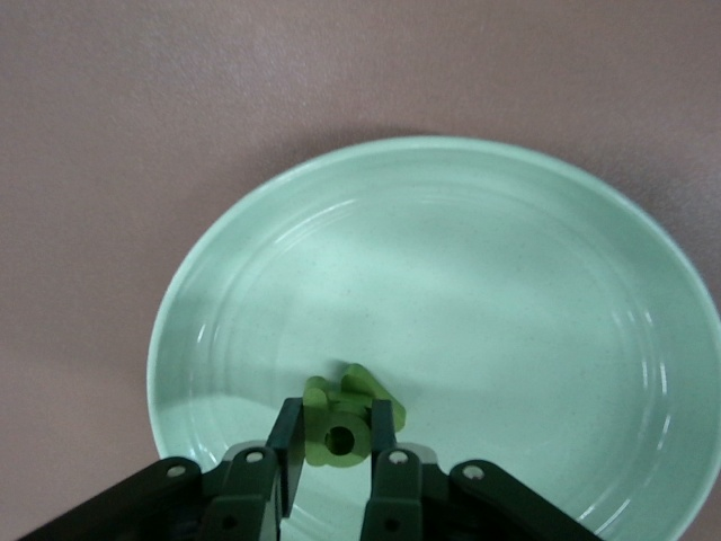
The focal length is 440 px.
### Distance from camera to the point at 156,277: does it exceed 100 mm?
yes

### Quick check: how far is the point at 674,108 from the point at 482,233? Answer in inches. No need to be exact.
I get 3 in.

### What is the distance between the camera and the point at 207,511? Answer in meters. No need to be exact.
It's about 0.09 m away.

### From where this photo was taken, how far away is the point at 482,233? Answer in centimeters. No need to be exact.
The point at 482,233 sits about 15 cm away.

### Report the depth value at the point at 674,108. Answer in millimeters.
About 142 mm.

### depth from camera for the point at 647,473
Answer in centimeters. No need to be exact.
Depth: 16 cm.

